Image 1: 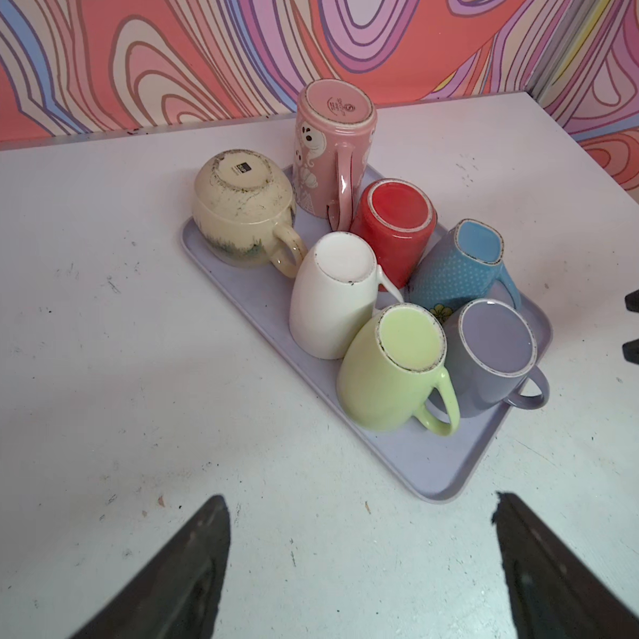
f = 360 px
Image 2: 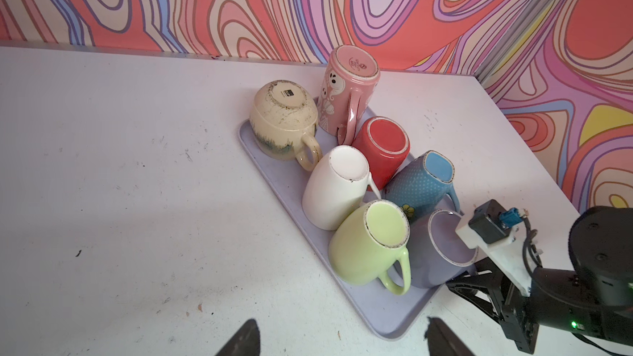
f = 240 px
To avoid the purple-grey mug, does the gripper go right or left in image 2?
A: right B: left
B

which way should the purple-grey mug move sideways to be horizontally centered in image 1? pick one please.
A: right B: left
B

